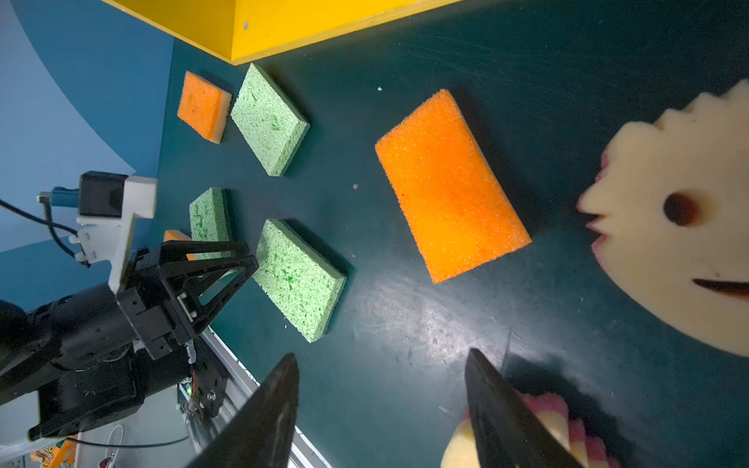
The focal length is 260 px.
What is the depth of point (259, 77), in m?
0.305
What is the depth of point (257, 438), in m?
0.065
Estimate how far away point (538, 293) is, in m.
0.172
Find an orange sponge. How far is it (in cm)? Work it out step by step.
Pixel: (449, 187)
Edge pixels: (409, 116), (483, 263)
Apparent span = √((483 − 409)² + (263 − 116)²) = 165 px
True span ≈ 11.4 cm
Distance = focal length × true span / apparent span = 260 × 11.4 / 165 = 18.0 cm
